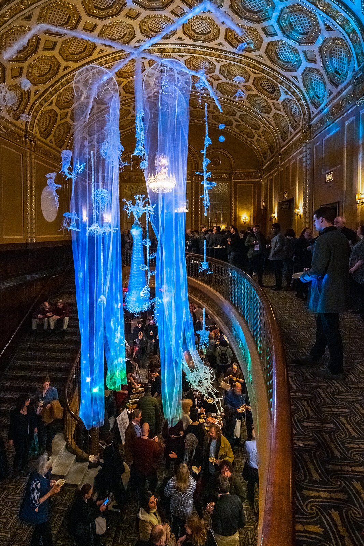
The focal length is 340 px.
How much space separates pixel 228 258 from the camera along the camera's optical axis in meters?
11.0

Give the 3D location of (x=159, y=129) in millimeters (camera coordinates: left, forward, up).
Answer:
(502, 7402, 3156)

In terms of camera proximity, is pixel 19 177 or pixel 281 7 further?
pixel 19 177

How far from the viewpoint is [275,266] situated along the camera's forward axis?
779 centimetres

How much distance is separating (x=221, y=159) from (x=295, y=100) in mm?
7073

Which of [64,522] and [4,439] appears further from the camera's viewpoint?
[4,439]

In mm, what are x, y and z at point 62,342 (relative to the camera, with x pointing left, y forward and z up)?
(3709, 10477, -2167)

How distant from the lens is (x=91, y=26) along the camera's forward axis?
929cm

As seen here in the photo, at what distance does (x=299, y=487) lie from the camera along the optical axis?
6.80ft

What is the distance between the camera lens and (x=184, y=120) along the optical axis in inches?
292

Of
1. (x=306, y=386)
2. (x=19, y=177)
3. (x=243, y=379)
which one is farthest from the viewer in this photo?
(x=19, y=177)

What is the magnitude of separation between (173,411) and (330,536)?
18.9 ft

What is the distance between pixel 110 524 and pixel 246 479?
252 centimetres

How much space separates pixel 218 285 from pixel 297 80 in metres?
7.01

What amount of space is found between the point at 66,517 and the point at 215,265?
6062mm

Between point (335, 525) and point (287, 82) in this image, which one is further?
point (287, 82)

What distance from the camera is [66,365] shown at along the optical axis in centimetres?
965

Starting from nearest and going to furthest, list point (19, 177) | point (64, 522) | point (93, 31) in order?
point (64, 522)
point (93, 31)
point (19, 177)

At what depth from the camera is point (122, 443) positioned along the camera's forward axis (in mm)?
7273

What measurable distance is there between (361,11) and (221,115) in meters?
9.49

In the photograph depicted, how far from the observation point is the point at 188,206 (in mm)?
18000

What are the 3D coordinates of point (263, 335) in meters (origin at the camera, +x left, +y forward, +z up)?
(-0.86, 3.53, -0.65)

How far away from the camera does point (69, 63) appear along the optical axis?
10.7 meters
